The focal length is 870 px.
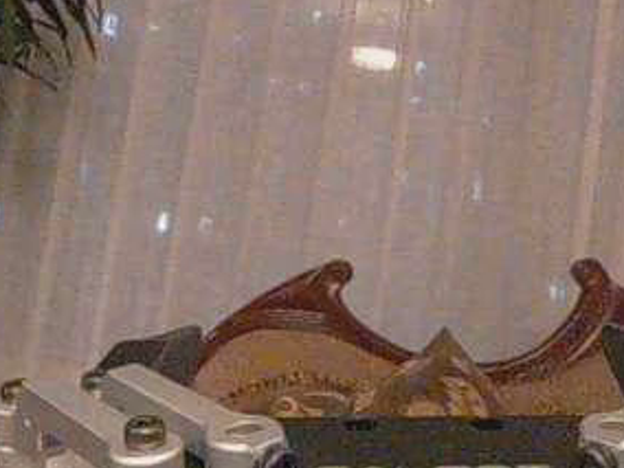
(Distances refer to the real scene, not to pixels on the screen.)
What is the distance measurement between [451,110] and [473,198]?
10.62 inches

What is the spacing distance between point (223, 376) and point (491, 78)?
123.3 cm

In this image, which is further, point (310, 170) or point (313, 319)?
point (310, 170)

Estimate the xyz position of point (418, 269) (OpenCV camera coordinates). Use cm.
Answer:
(31.7, 10.0, 257.8)

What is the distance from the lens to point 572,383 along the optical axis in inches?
75.84

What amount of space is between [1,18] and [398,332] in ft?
4.657

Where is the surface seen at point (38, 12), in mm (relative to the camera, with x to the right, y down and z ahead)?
(-697, -568, 2199)

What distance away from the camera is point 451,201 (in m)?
2.564

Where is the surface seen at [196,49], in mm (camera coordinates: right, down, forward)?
(-343, -553, 2567)

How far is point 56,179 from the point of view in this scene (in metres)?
2.588

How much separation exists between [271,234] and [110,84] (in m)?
0.652

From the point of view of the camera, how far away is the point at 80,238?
2592 millimetres

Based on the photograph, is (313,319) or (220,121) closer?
(313,319)

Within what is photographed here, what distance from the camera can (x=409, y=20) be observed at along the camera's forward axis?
2.541m

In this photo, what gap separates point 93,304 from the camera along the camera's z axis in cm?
259.8

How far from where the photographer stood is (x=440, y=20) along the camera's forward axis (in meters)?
2.539

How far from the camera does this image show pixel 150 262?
2592 mm

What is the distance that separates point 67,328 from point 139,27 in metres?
0.909

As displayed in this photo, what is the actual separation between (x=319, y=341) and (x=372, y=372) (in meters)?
0.160

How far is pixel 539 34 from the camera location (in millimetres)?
2525
